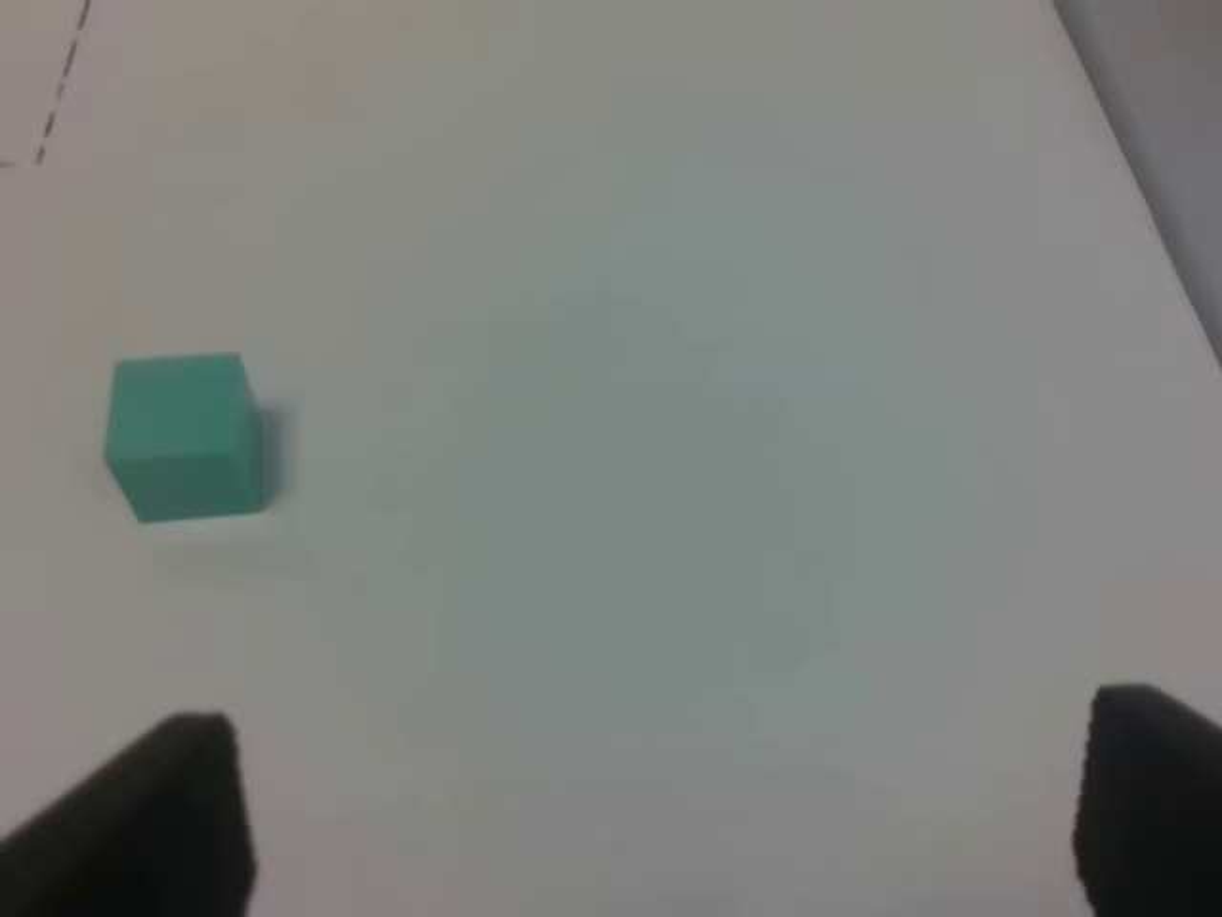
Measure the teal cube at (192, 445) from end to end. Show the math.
Real size: about 5.6 cm
Edges: (185, 356), (198, 517)
Size in the image = sqrt((198 - 185)^2 + (517 - 356)^2) = 162 px
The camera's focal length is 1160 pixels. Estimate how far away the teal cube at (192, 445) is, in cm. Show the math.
Depth = focal length * real size / size in the image = 1160 * 5.6 / 162 = 40.1 cm
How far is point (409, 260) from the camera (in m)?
0.481
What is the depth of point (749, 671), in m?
0.384
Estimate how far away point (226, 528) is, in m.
0.405
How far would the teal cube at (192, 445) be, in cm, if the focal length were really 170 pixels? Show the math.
Depth = focal length * real size / size in the image = 170 * 5.6 / 162 = 5.9 cm
